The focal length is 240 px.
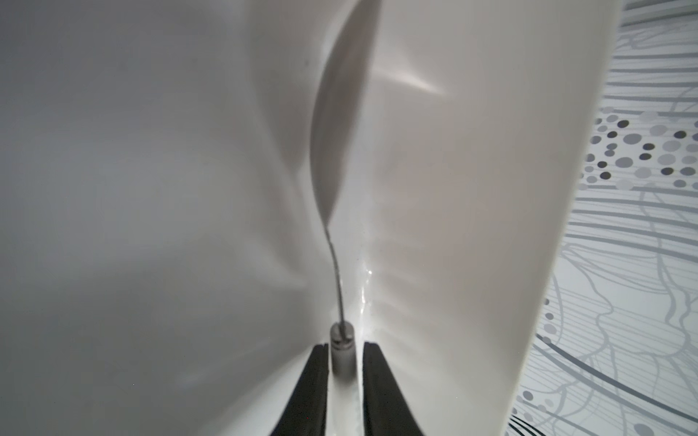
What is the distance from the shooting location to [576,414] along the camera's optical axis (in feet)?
1.166

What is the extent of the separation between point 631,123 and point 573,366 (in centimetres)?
33.8

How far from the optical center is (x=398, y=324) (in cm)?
11.4

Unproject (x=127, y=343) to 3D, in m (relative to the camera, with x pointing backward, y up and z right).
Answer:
(-0.056, -0.027, -0.051)

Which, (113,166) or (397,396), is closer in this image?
(113,166)

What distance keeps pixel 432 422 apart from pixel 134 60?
154 millimetres

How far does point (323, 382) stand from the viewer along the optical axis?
74 mm

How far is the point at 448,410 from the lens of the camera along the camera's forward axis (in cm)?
10.4

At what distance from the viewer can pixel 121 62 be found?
43 millimetres

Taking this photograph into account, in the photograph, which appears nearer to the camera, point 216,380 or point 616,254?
point 216,380

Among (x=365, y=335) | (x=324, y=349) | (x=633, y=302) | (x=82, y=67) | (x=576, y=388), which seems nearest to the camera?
(x=82, y=67)

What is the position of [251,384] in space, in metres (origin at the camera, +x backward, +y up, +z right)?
(-0.082, -0.052, -0.032)

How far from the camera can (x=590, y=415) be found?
346 millimetres

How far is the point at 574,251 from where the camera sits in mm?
372

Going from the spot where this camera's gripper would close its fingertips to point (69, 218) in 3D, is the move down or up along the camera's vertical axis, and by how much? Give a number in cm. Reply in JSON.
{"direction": "up", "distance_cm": 5.1}

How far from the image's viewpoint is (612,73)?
363mm

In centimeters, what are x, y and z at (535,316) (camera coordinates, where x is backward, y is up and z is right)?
(-7.4, -2.8, 5.7)

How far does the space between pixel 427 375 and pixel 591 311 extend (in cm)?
40.9

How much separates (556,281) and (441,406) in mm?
400

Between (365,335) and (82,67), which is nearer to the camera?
(82,67)

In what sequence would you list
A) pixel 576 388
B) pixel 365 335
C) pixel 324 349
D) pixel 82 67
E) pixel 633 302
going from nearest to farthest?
pixel 82 67, pixel 324 349, pixel 365 335, pixel 633 302, pixel 576 388

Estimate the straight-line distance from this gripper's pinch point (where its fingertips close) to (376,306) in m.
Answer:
0.028

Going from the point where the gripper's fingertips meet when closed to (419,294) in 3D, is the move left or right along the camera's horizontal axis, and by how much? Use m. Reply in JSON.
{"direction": "right", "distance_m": 0.030}

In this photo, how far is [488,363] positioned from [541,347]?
425 mm

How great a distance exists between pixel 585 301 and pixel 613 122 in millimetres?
248

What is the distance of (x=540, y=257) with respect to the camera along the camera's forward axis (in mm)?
69

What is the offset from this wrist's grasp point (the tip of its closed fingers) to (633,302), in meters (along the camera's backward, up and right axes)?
(-0.233, -0.055, 0.387)
